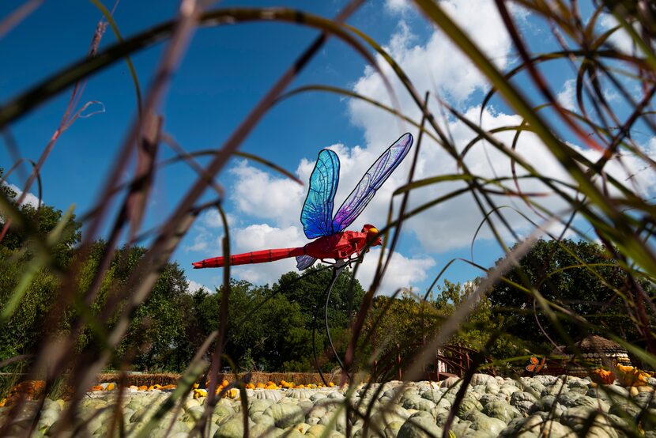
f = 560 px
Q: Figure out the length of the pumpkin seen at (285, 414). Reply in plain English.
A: It comes to about 0.36m.
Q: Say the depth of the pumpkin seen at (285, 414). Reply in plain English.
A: It's roughly 4.94m from the lens.
